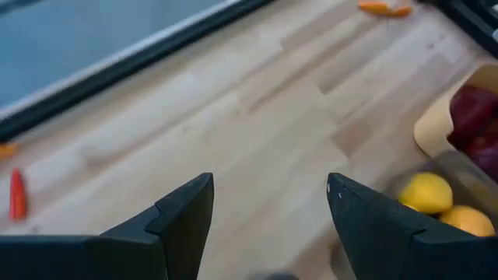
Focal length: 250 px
Prompt: Shift needed to aim at the lemon near (x=426, y=195), excluding any forward motion? No need to be exact.
Response: right by 20 centimetres, then down by 11 centimetres

Prompt: Is the lemon near (x=426, y=195) beyond where the jaws end up after a 40 centimetres advance along their pointing direction? (yes/no)
Response: no

